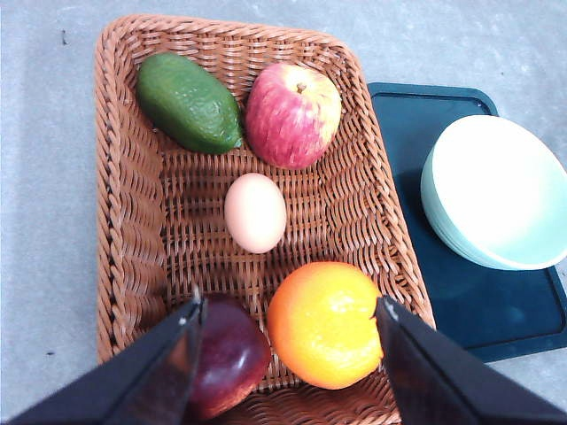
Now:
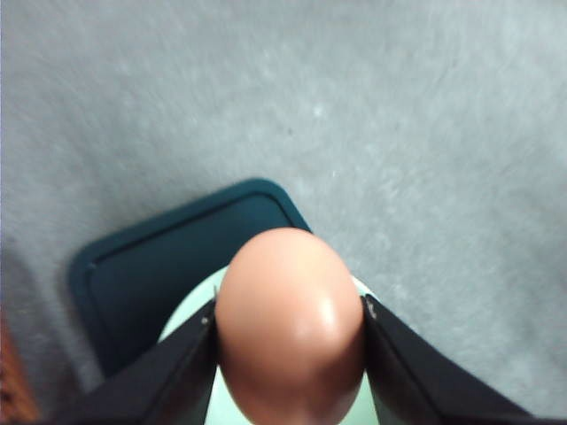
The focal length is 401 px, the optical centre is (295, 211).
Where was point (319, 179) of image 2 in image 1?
[515, 111]
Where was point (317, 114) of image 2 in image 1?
[523, 70]
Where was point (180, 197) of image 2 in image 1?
[425, 81]
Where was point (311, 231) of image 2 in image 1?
hidden
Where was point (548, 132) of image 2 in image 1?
out of view
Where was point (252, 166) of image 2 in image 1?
[473, 84]
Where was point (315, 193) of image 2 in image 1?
[511, 119]
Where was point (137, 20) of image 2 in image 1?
out of view
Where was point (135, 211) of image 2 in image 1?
[398, 78]
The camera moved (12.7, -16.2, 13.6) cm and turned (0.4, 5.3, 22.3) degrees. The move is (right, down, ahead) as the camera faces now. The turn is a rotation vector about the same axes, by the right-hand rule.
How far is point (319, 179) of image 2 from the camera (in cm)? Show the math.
Match in image 1: (515, 111)
Lens distortion: small
Corrected for the turn = (515, 111) rotated by (-0.4, -5.3, -22.3) degrees = (419, 52)
Shift in y = 52 − 179 = -127 px
Pixels from centre = 52 − 211 = -159 px
Depth = (focal length × move down − pixels from centre × move ahead) / shift = (401 × (-16.2) − (-159) × 13.6) / (-127) = (-6496.2 − (-2162.4)) / (-127) = -4333.8 / (-127) = 34.1 cm
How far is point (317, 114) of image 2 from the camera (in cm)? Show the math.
Match in image 1: (523, 70)
Lens distortion: small
Corrected for the turn = (523, 70) rotated by (-0.4, -5.3, -22.3) degrees = (411, 13)
Shift in y = 13 − 114 = -101 px
Pixels from centre = 13 − 211 = -198 px
Depth = (focal length × move down − pixels from centre × move ahead) / shift = (401 × (-16.2) − (-198) × 13.6) / (-101) = (-6496.2 − (-2692.8)) / (-101) = -3803.4 / (-101) = 37.7 cm
